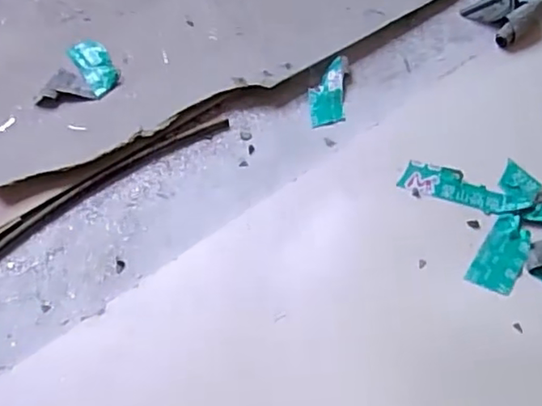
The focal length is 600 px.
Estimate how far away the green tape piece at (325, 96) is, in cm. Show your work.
Opposite edges: (335, 57), (330, 125)
True size ≈ 8.1 cm
Size in the image = √((335 - 330)² + (125 - 57)²) = 68 px
Depth = focal length × true size / size in the image = 600 × 8.1 / 68 = 71.5 cm
